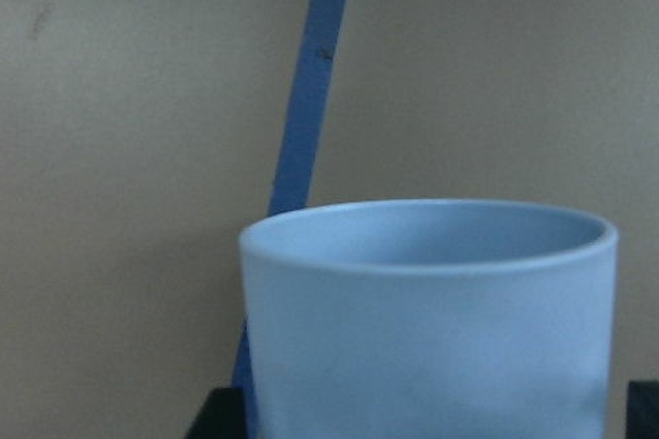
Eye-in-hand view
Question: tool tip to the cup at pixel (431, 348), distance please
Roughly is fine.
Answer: 6 cm

